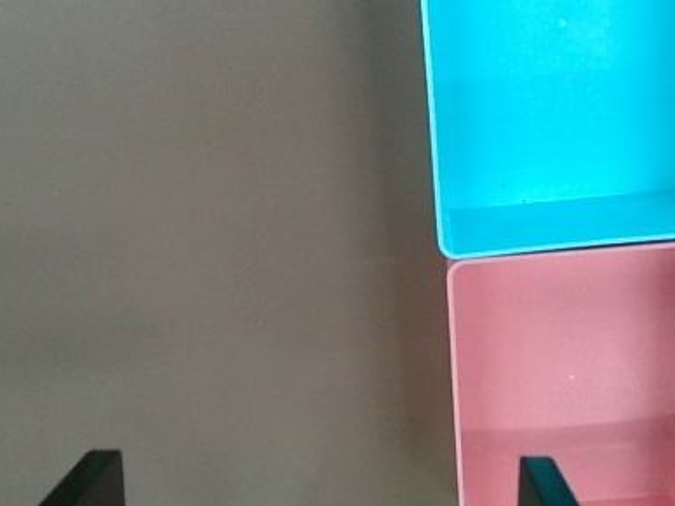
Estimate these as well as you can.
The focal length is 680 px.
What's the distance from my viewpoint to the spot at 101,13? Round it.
56 cm.
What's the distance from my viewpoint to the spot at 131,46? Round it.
57 cm.
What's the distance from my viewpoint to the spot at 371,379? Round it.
66 cm.
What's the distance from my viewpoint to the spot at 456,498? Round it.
70 cm.
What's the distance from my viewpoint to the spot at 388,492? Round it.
70 cm.
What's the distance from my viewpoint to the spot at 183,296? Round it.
64 cm.
